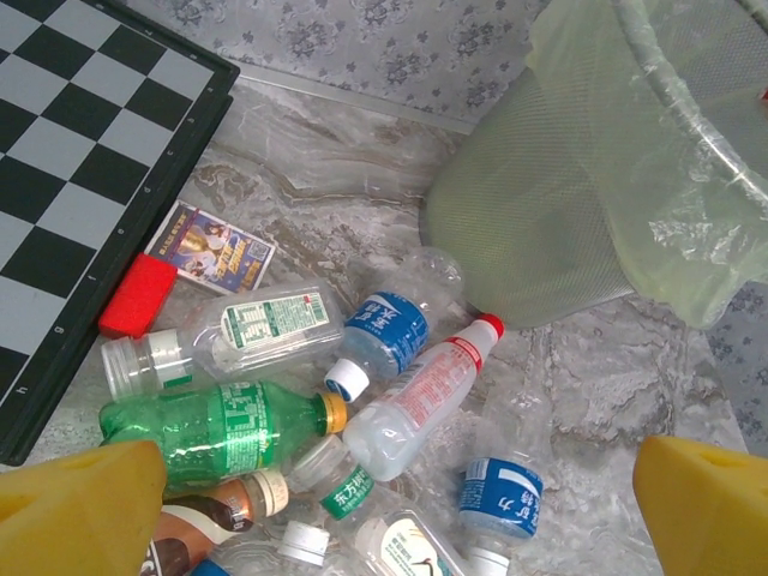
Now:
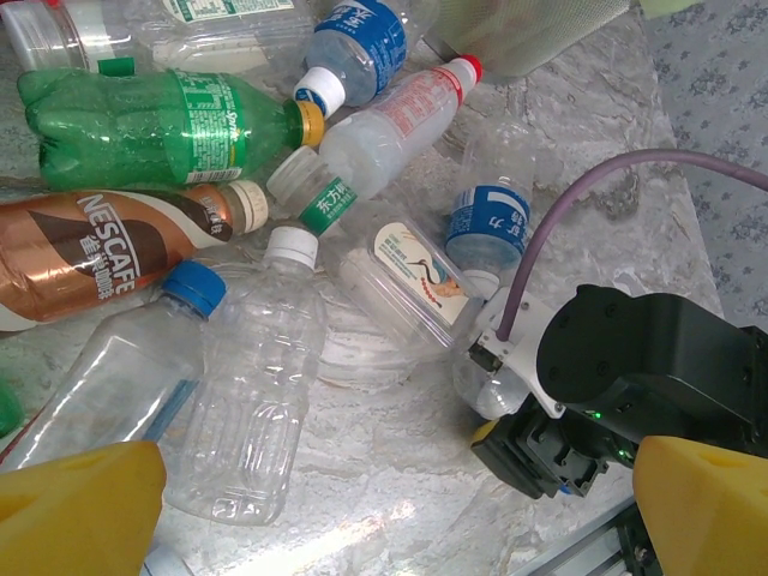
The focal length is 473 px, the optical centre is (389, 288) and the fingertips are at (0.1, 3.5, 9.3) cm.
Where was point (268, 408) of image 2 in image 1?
out of view
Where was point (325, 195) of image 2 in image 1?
[343, 489]
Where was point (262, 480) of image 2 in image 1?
out of view
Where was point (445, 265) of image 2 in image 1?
[450, 562]
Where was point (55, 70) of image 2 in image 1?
[128, 398]
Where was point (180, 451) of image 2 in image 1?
out of view
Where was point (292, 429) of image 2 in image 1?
out of view
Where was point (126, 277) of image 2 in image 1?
out of view
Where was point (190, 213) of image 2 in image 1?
[215, 514]
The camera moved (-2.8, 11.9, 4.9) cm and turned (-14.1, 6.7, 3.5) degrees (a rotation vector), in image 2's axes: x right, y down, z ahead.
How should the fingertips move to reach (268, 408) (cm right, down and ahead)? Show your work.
Match in image 1: out of view, so can't triangulate
Estimated depth ~ 25.2 cm
Right of the camera = (x - centre x) * depth / focal length = (268 - 389) * 25.2 / 473 = -6.4 cm
Down from the camera = (y - centre y) * depth / focal length = (408 - 288) * 25.2 / 473 = 6.4 cm
Offset = (right, down, depth) - fingertips = (-6.4, 6.4, 25.2) - (0.1, 3.5, 9.3) = (-6.5, 2.9, 15.9) cm
Would closing now pinch that exact spot? no
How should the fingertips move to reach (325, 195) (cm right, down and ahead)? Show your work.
Match in image 1: (343, 489)
Lens distortion: small
Without the rotation = (343, 489) rotated by (14.1, -6.7, -3.5) degrees = (300, 368)
Shift in y = 368 - 195 = 173 px
Pixels from centre = 368 - 288 = 80 px
Depth = (focal length * move down - pixels from centre * move ahead) / shift = (473 * 11.9 - 80 * 4.9) / 173 = (5628.7 - 392) / 173 = 5236.7 / 173 = 30.3 cm
Right of the camera = (x - centre x) * depth / focal length = (325 - 389) * 30.3 / 473 = -4.1 cm
Down from the camera = (y - centre y) * depth / focal length = (195 - 288) * 30.3 / 473 = -6.0 cm
Offset = (right, down, depth) - fingertips = (-4.1, -6.0, 30.3) - (0.1, 3.5, 9.3) = (-4.2, -9.5, 21.0) cm
Would closing now pinch that exact spot? no
